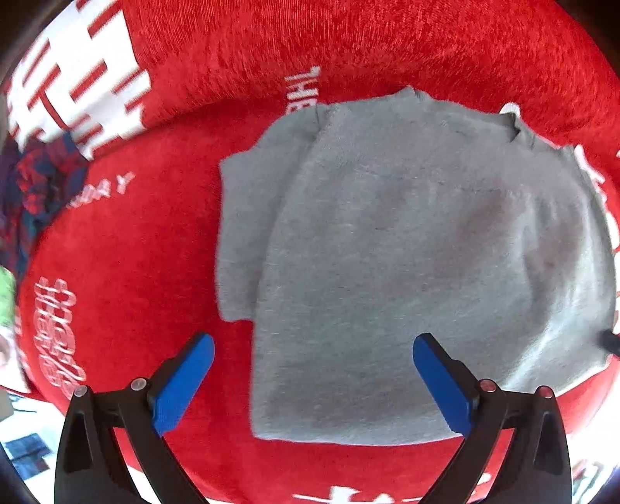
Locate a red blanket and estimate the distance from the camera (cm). (128, 248), 22.0 centimetres
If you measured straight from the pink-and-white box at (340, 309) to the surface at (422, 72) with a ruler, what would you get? No pink-and-white box visible
